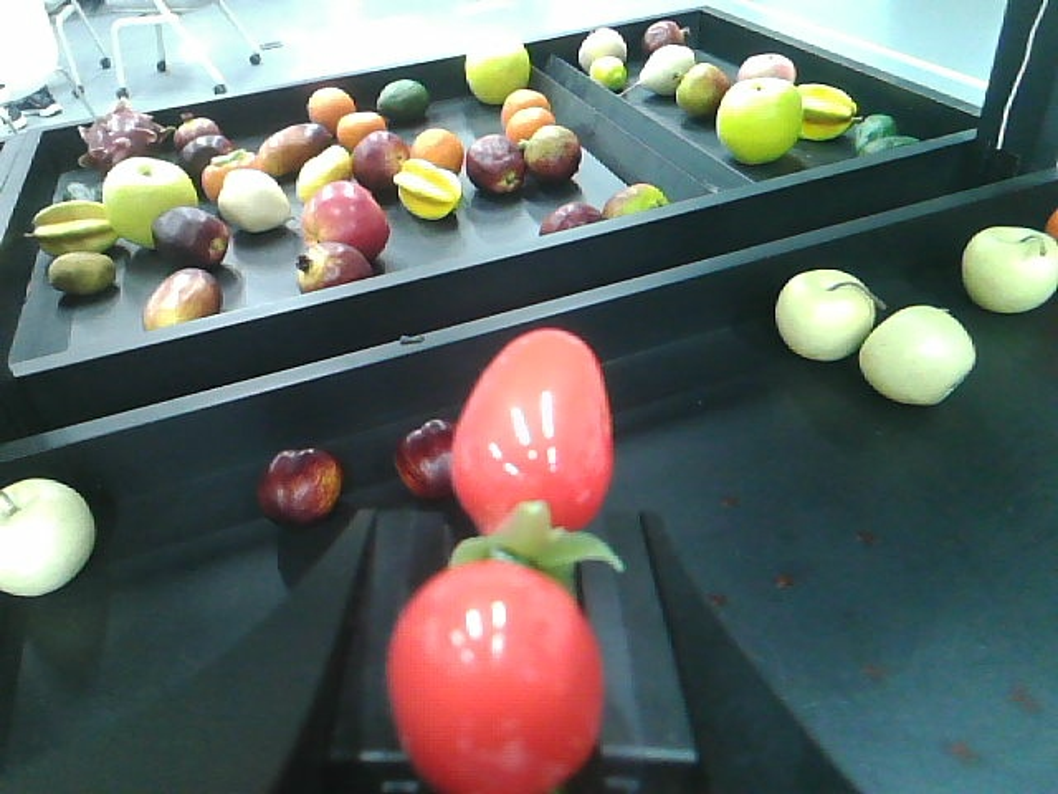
Who's closer to the camera, the green oval fruit at (405, 98) or the red fruit at (534, 434)?
Answer:
the red fruit
How far do you reckon the green oval fruit at (405, 98) is from the red fruit at (534, 434)?
Answer:
127.9 cm
What's the green oval fruit at (405, 98)'s width?
Answer:
8.3 cm
